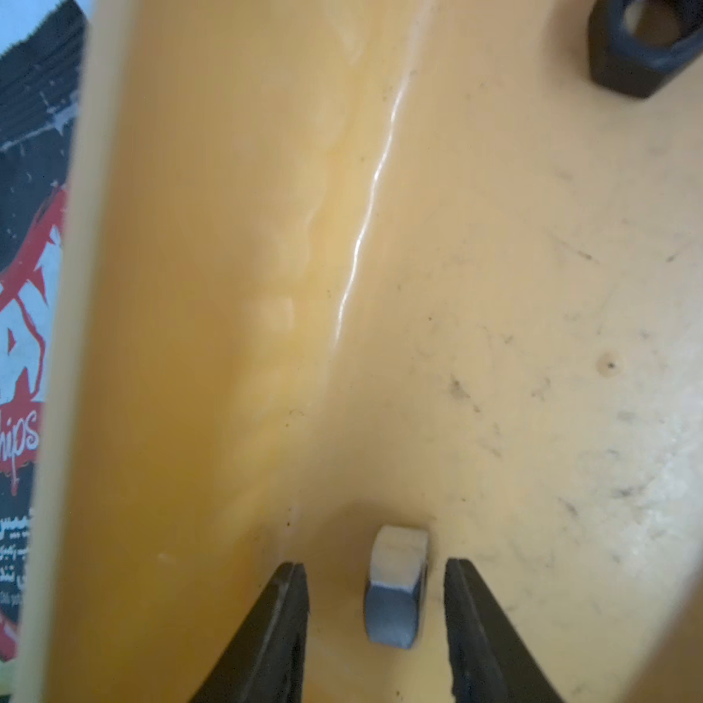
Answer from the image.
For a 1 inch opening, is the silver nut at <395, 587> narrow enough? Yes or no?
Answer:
Yes
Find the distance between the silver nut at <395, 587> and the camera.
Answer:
Roughly 9.3 centimetres
